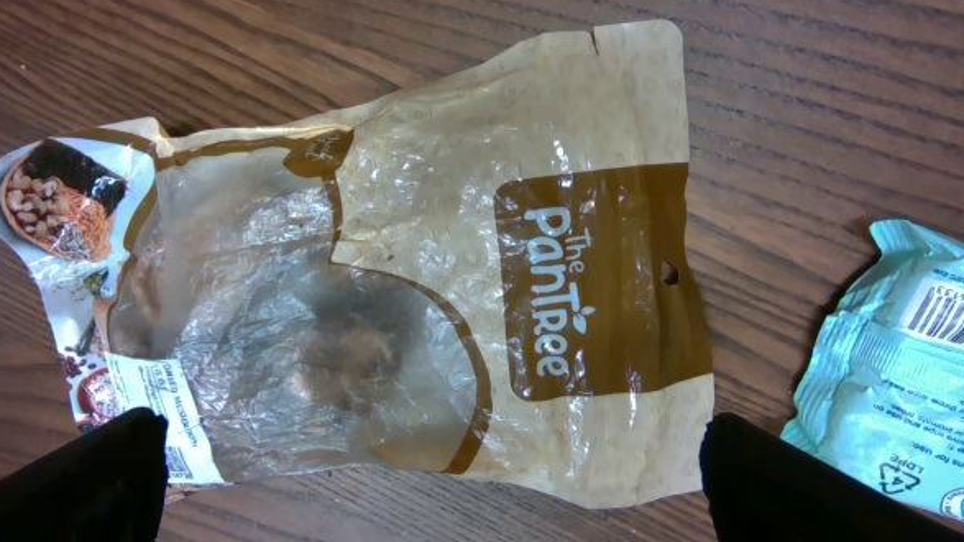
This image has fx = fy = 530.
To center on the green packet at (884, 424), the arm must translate right.
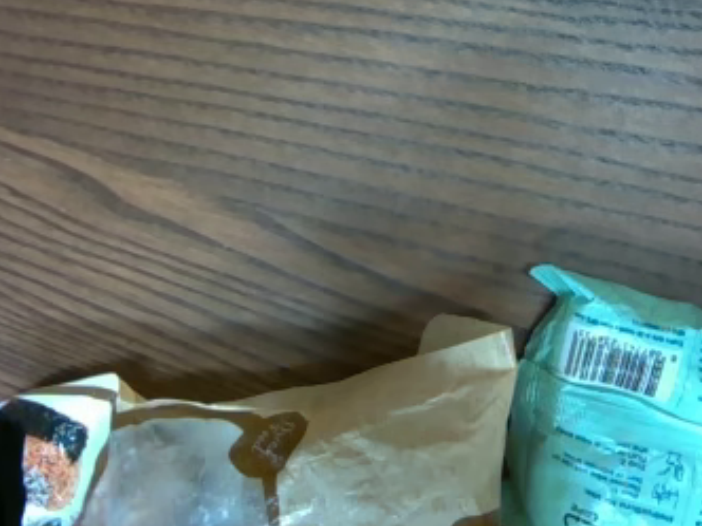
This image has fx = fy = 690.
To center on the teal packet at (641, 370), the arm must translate right.
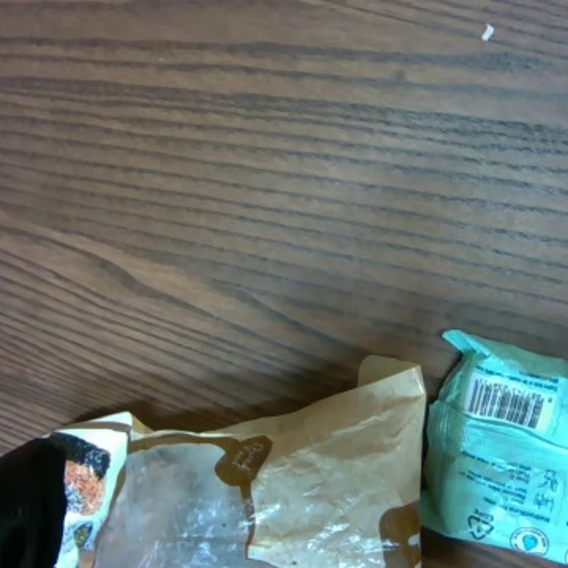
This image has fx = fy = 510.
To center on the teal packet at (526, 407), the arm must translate right.
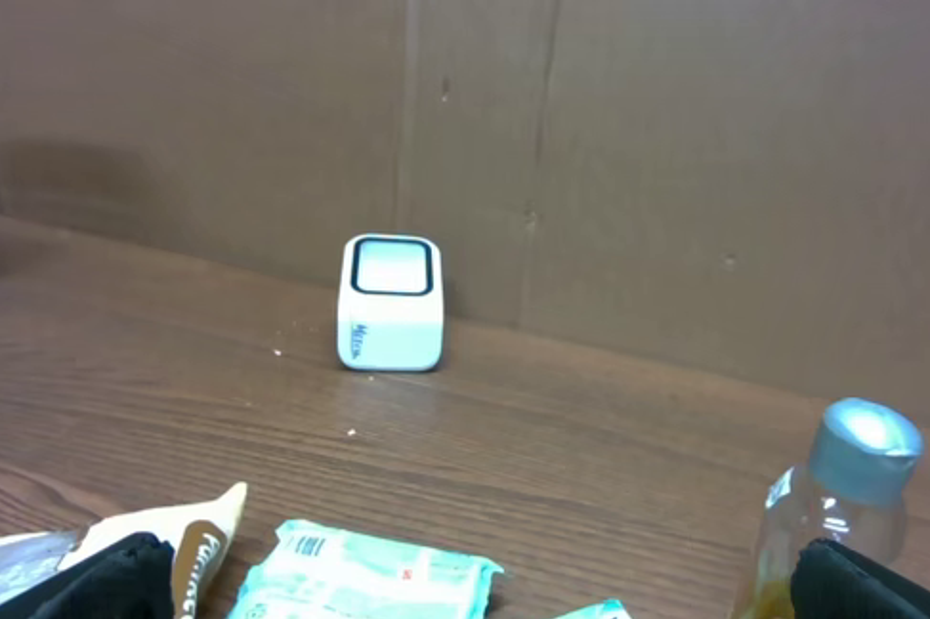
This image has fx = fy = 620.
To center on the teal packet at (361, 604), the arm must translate left.
